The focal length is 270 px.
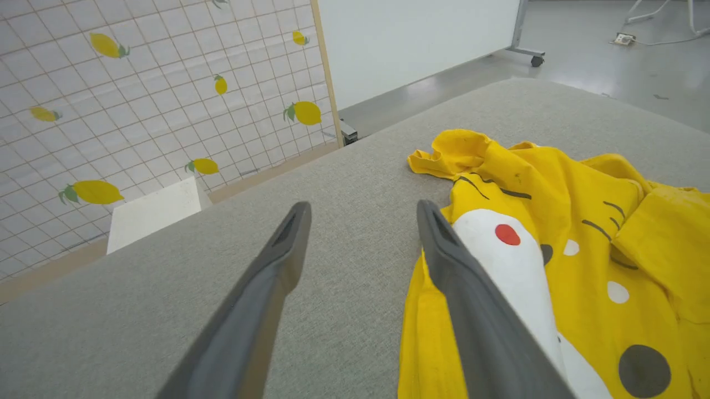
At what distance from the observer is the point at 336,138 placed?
3.090 ft

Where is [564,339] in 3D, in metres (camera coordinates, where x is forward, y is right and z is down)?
(0.175, 0.143, 0.102)

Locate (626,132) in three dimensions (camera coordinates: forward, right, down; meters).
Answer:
(0.349, 0.369, -0.076)

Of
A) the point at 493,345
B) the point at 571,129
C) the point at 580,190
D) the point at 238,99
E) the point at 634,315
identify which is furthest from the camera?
the point at 238,99

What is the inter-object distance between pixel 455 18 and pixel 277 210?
1.248 meters

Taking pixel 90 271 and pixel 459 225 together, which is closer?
pixel 459 225

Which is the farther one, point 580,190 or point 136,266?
point 136,266

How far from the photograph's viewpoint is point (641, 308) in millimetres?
180

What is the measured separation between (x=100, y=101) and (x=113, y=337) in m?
0.594

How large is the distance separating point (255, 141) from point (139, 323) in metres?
0.647

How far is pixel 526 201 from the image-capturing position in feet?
0.828

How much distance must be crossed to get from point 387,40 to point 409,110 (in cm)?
29.5

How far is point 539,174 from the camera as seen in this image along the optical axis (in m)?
0.254

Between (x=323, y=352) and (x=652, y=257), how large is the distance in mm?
257

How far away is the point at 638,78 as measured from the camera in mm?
1187

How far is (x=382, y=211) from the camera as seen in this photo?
0.277m

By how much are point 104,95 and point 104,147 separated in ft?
0.416

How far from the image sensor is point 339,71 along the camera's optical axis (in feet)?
3.310

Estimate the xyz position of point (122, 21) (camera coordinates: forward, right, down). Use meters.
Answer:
(0.524, -0.463, -0.339)

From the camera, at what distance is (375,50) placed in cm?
103.8

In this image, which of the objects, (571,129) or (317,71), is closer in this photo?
(571,129)

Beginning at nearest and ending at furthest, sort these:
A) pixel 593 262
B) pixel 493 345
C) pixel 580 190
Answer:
pixel 493 345 → pixel 593 262 → pixel 580 190

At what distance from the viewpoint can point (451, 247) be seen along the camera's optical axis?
0.082 meters
